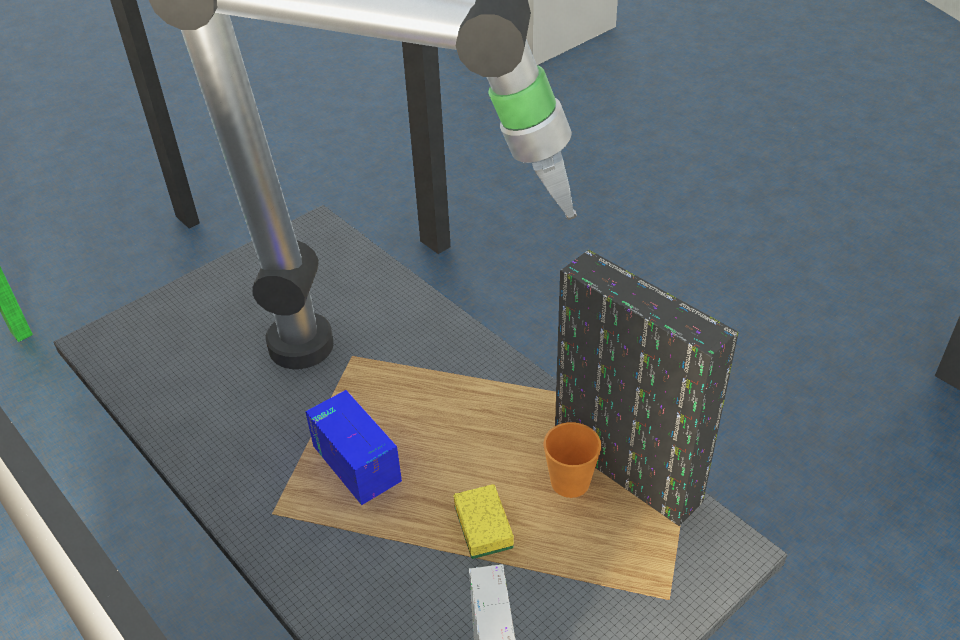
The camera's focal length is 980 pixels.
How long is the sponge at pixel (483, 521) in reality, in m? A rough figure will do. 0.1
the sponge at pixel (483, 521) broader than 0.078 m
Return a boolean. false
distance from the box at pixel (354, 446) to the cup at pixel (571, 451), in m? A rough figure will do. 0.3
What's the z-distance of the sponge at pixel (483, 521) from the camera, in m? A rough figure will do. 1.3
